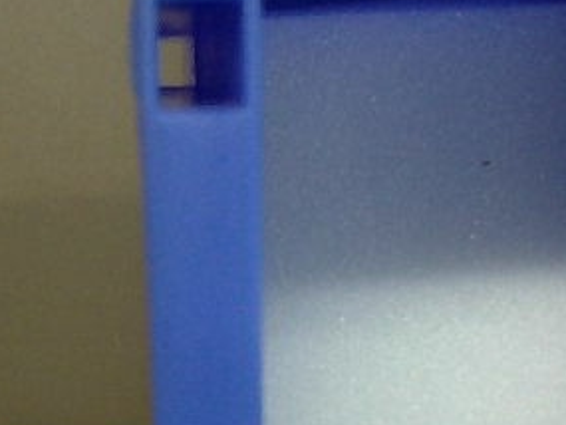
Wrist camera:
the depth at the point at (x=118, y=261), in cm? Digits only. 31.3
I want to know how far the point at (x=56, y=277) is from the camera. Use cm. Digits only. 31.1
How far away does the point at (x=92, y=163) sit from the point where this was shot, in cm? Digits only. 30.9
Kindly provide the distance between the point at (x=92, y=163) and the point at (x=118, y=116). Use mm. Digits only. 18
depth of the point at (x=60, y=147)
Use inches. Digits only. 12.1
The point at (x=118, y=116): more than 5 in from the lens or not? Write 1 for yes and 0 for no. 1
